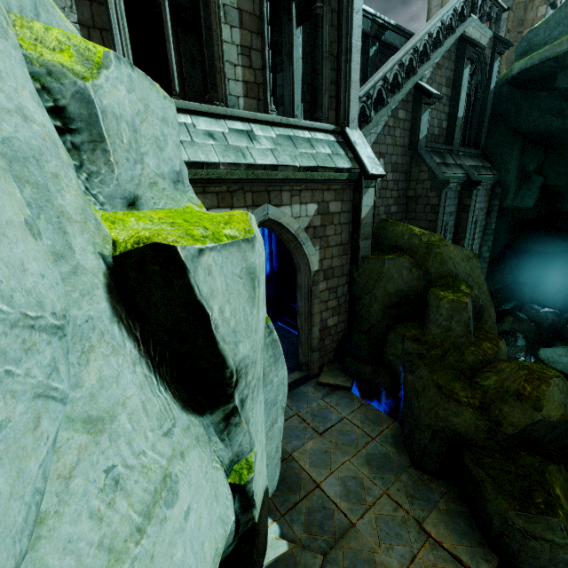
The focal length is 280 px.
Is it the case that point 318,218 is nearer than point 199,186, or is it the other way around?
point 199,186

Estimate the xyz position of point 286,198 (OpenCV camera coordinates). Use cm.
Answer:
(6, -216, 717)

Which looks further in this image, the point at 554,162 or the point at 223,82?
the point at 554,162

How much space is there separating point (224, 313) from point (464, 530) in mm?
6242

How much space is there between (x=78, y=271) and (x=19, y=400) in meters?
0.59

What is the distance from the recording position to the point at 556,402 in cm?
517

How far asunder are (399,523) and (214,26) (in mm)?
10341

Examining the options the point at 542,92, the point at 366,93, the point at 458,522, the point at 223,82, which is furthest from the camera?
the point at 542,92

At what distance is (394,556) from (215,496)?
4761mm

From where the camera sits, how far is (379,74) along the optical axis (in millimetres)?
9805

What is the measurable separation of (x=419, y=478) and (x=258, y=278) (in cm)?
626

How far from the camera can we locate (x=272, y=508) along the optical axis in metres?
5.47

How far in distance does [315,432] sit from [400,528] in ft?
8.29

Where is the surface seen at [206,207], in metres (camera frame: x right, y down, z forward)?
(-1.64, -1.62, 5.98)

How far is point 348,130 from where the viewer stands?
8.38 meters

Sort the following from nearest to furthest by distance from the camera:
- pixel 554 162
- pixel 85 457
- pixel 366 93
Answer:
pixel 85 457 → pixel 366 93 → pixel 554 162

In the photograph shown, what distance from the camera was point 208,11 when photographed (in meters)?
5.86

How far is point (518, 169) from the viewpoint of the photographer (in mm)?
15141

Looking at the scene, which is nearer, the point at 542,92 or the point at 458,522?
the point at 458,522

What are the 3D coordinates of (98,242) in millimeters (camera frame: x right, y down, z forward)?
(-926, -206, 1415)

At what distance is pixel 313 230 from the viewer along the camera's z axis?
26.2ft

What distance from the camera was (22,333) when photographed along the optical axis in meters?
0.88

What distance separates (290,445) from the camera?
6824mm
